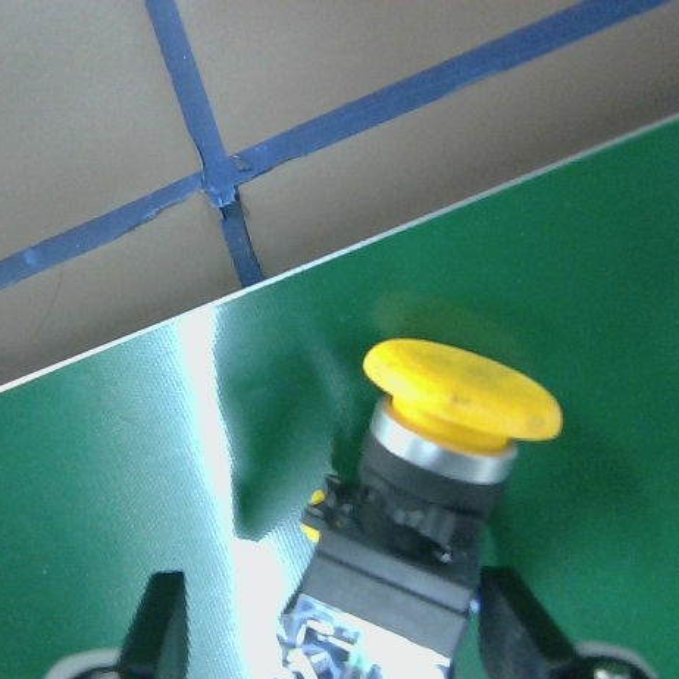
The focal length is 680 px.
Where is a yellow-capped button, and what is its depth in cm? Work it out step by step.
Position in the image: (457, 397)
Opposite edges: (364, 365), (556, 435)
Size in pixels = sqrt((556 - 364)^2 + (435 - 365)^2) = 204 px
Physical size ≈ 4.2 cm
Depth = focal length * physical size / size in pixels = 680 * 4.2 / 204 = 14.0 cm
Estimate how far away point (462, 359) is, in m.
0.147
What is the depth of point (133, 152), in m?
0.237
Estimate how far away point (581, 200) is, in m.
0.141
